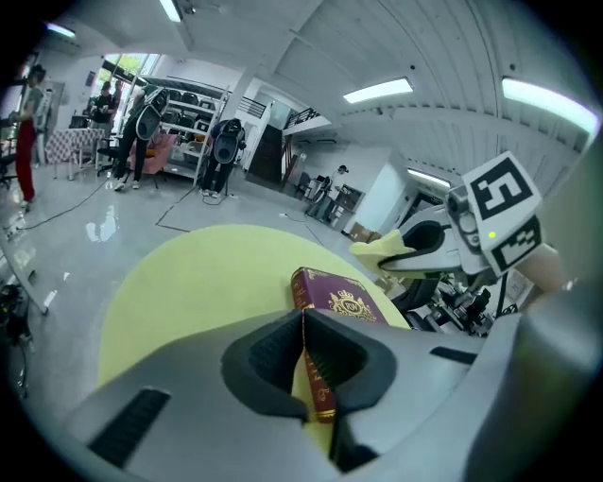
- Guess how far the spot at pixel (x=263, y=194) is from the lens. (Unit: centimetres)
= 338
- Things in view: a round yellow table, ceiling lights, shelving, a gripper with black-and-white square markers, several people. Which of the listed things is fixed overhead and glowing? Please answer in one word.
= Lights
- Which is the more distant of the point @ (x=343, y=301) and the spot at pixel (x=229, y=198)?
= spot at pixel (x=229, y=198)
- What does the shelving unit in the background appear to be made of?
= The shelving unit appears to be made of metal.
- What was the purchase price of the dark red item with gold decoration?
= The purchase price of that item cannot be determined from the photo.
